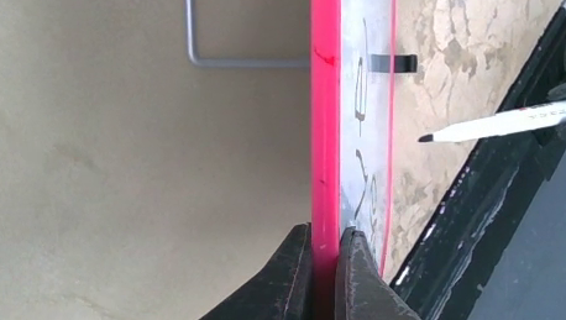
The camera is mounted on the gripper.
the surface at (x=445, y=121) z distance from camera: 453 mm
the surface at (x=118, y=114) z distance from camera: 299 mm
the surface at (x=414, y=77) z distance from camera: 422 mm
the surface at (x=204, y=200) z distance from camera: 336 mm
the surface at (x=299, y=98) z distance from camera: 362 mm
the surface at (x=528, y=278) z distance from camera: 559 mm
